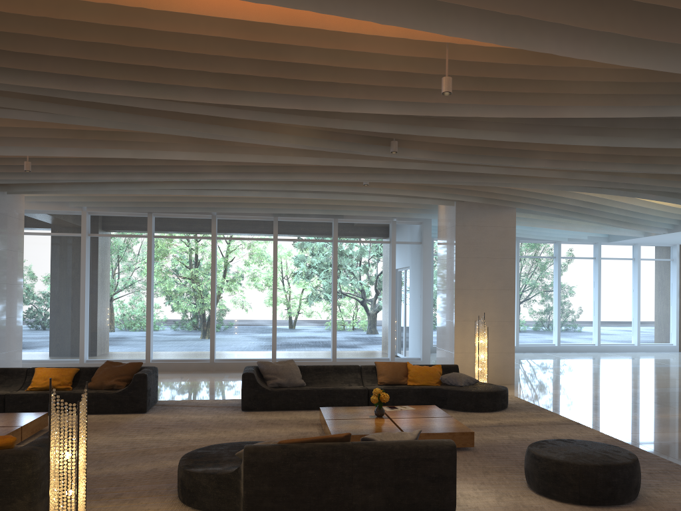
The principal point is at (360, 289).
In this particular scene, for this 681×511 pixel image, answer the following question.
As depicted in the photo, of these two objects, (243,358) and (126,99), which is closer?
(126,99)

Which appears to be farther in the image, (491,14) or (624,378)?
(624,378)

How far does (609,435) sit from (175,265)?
9.69 meters

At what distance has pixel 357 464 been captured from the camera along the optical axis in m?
4.53

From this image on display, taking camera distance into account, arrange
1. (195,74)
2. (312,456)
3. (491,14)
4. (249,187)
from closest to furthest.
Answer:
(491,14) < (312,456) < (195,74) < (249,187)

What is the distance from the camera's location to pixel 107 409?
8.33 metres

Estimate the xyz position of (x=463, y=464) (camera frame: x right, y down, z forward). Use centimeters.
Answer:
(106, 180, 608)

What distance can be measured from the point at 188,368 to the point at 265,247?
3.21 m

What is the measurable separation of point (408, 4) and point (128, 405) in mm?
6755

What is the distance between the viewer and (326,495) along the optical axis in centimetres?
449

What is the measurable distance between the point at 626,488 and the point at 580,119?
13.0 feet

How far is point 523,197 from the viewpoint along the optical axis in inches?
455

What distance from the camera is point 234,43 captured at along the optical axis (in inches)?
196

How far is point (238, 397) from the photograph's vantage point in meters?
9.91

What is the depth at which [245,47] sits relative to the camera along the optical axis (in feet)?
16.4

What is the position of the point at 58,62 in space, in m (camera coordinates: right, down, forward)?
(-2.54, -1.91, 4.96)

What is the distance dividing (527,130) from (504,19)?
2.64 meters

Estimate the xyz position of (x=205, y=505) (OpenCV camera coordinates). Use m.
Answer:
(-1.22, 1.69, 4.63)

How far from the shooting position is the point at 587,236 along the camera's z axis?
1875 centimetres

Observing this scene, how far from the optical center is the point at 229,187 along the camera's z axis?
992cm

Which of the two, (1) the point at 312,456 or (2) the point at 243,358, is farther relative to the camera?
(2) the point at 243,358

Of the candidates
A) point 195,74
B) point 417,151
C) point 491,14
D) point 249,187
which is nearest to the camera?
point 491,14

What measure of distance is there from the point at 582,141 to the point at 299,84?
3.42 m
